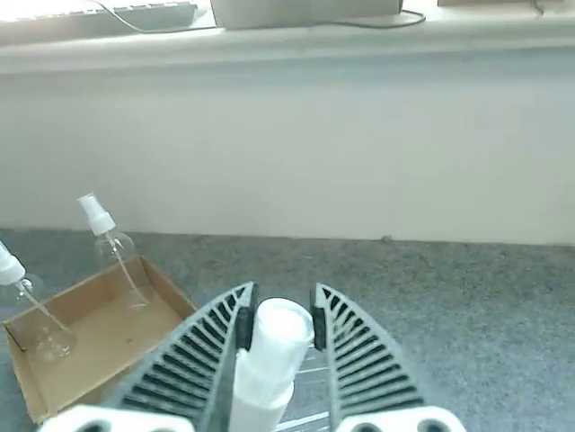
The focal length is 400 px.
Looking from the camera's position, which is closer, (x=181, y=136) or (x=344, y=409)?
(x=344, y=409)

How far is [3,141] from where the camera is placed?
56.1 centimetres

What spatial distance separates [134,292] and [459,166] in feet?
1.33

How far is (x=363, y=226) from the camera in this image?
0.53 meters

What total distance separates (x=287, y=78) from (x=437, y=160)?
0.19 m

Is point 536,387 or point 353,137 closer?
point 536,387

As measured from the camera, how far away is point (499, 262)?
47.9 centimetres

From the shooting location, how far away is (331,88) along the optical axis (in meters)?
0.44

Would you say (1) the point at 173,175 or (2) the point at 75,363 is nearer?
(2) the point at 75,363

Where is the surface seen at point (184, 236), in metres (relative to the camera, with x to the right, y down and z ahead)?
(-0.164, 0.029, 0.587)

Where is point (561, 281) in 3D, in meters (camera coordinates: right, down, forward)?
(0.289, 0.071, 0.445)

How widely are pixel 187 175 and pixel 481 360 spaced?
402mm

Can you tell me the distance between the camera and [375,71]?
42.0 centimetres

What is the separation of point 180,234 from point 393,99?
13.83 inches

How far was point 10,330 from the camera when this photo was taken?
1.365 ft

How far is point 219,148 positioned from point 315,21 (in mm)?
190

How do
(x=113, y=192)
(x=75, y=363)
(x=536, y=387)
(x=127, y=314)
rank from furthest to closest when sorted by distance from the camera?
(x=113, y=192) > (x=127, y=314) > (x=75, y=363) > (x=536, y=387)

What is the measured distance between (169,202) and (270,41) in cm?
27.4

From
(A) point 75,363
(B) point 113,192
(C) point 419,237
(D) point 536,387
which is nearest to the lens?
(D) point 536,387

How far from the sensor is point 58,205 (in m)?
0.61

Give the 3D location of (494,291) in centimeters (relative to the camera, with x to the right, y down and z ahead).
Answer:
(21.4, 8.2, 44.3)

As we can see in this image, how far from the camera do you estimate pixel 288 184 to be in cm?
51.6

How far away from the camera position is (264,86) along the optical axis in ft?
1.48
